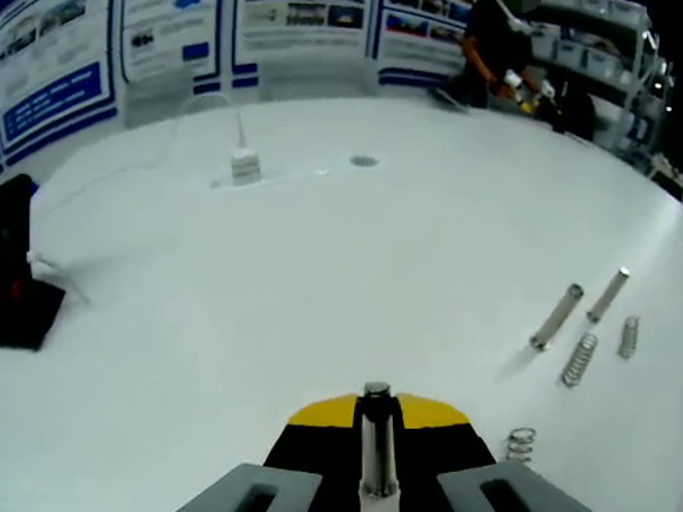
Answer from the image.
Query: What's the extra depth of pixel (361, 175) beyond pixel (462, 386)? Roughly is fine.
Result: My estimate is 222 millimetres.
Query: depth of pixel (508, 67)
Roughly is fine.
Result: 1037 millimetres from the camera.
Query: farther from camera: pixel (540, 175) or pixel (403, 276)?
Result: Pixel (540, 175), I'd say.
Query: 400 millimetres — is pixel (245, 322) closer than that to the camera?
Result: yes
